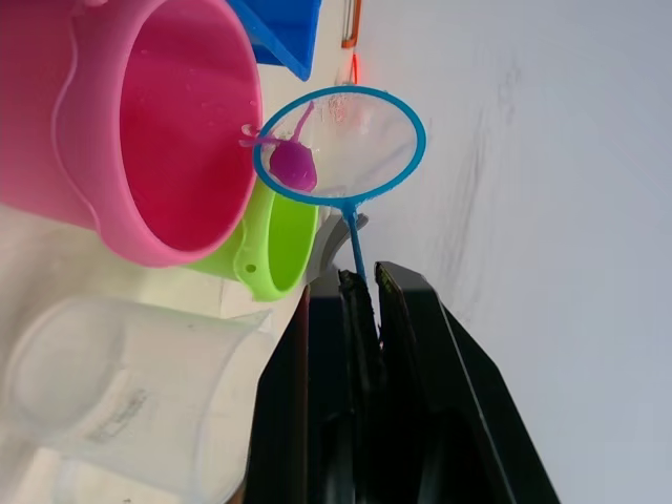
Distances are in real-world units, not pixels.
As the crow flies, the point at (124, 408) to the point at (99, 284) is 9 cm.
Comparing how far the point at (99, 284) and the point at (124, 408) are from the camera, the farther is the point at (99, 284).
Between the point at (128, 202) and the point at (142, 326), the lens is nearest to the point at (128, 202).
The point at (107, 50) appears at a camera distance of 11 cm.
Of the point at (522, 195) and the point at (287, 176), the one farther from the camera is the point at (522, 195).
